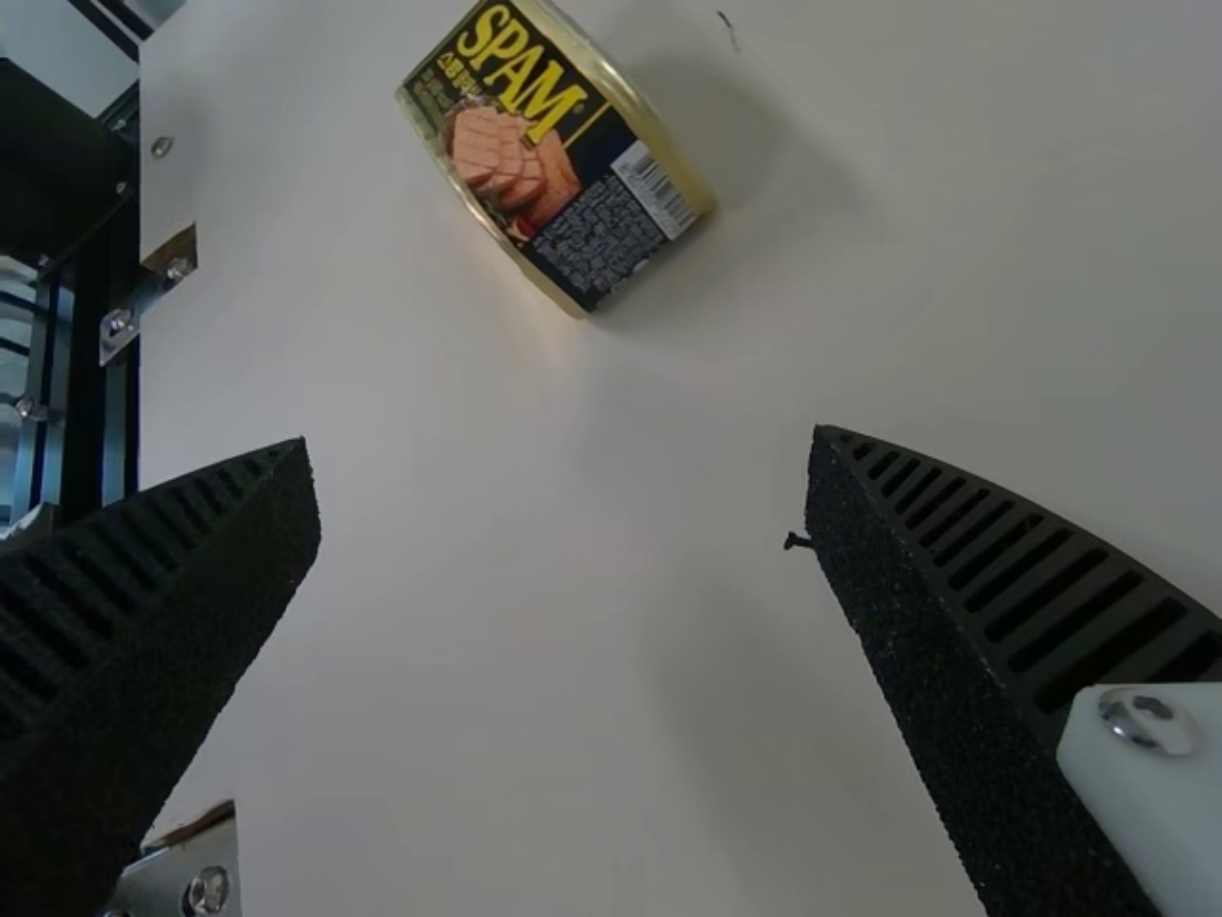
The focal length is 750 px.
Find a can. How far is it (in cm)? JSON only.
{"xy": [558, 153], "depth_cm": 18.1}
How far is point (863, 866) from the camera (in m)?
0.139
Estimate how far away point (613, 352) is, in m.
0.214
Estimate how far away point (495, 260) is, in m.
0.254
